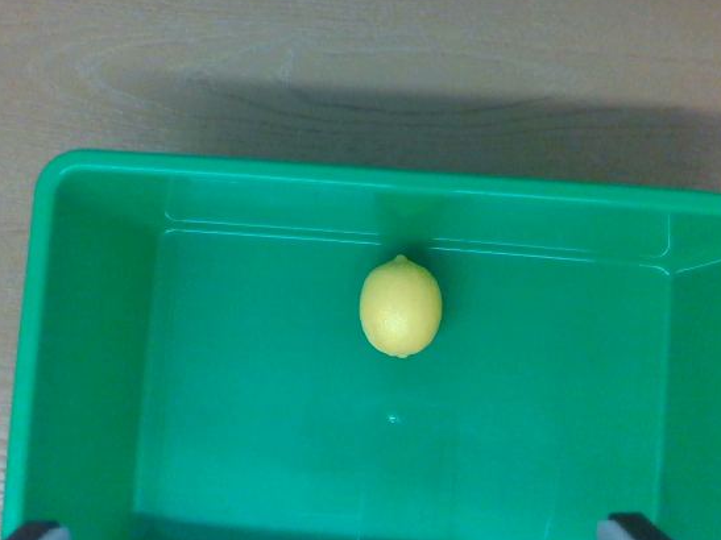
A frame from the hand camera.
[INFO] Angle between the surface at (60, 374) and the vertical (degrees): 9°
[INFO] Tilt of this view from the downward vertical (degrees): 2°
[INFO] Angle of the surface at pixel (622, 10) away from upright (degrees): 90°
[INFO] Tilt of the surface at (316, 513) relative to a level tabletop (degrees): 1°
